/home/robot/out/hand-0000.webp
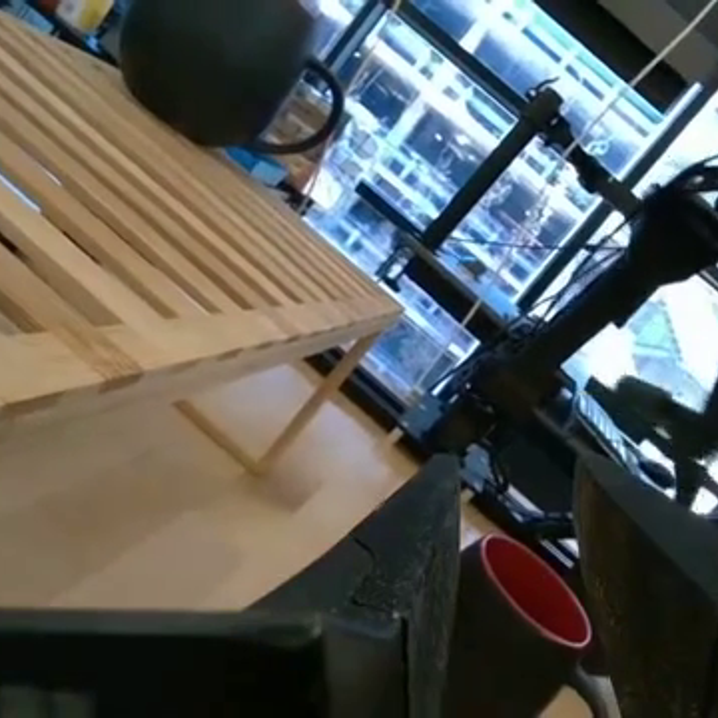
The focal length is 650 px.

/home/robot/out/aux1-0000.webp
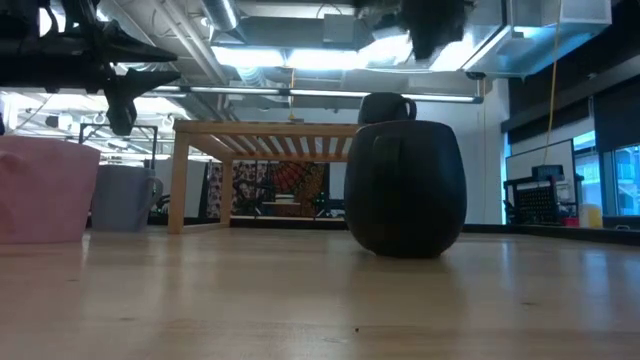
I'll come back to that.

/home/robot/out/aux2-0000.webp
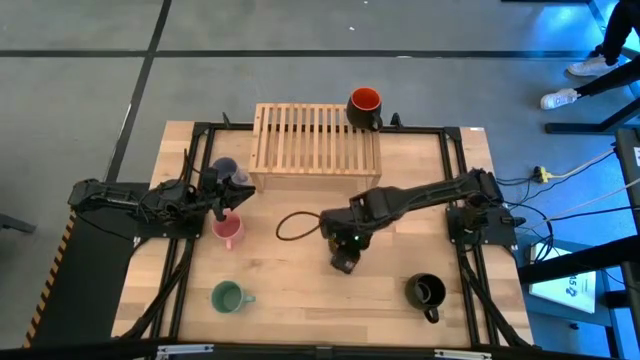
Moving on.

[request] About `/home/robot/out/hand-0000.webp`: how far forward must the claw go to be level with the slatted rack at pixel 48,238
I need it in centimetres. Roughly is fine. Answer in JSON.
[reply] {"answer_cm": 8}
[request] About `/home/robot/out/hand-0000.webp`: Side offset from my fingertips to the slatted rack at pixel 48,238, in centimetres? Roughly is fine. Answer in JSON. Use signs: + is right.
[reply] {"right_cm": -12}
